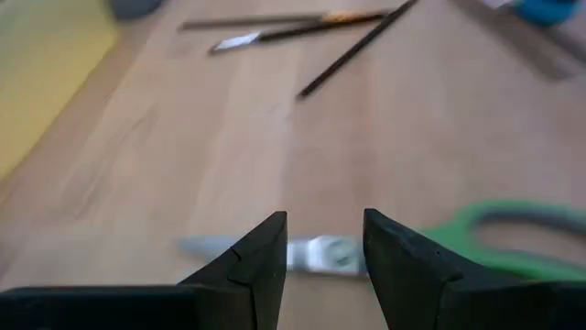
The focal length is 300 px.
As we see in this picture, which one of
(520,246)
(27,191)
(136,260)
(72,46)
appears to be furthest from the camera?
(72,46)

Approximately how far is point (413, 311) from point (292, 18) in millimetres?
234

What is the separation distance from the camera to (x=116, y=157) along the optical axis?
0.607 feet

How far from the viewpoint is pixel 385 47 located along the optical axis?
204 mm

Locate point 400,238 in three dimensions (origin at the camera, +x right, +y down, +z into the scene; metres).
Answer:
(0.028, 0.019, 0.079)

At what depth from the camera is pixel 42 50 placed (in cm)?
19.9

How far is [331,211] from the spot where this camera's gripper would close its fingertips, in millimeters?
33

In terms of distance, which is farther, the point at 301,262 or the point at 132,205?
the point at 132,205

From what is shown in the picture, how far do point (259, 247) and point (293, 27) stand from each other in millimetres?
206

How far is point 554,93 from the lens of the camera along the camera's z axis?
162mm

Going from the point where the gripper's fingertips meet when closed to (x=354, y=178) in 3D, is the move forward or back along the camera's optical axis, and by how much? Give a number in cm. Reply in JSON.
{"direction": "forward", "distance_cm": 4.1}

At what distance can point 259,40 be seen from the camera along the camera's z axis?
231mm

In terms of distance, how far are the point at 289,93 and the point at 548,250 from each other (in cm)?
15.3

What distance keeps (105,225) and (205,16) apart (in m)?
0.20

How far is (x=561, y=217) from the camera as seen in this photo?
12.1 centimetres

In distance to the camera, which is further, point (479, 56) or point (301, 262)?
point (479, 56)

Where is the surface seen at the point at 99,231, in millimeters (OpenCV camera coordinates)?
(-104, 34, 155)

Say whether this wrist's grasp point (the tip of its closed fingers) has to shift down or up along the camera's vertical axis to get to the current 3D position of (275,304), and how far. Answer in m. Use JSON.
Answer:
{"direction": "down", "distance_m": 0.018}

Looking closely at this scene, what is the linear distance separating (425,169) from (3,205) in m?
0.24

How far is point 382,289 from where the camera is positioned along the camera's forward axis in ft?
0.29

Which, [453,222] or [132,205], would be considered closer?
[453,222]

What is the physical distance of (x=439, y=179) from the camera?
14.3 centimetres

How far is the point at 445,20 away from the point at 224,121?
17.2cm

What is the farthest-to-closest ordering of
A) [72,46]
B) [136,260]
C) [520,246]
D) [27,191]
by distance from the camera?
[72,46] > [27,191] > [136,260] > [520,246]

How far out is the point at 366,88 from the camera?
7.29 inches

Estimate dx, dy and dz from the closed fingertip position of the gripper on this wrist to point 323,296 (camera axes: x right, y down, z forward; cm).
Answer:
(0.1, 3.3, 1.1)

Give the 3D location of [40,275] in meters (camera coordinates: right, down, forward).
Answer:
(-0.127, 0.053, 0.146)
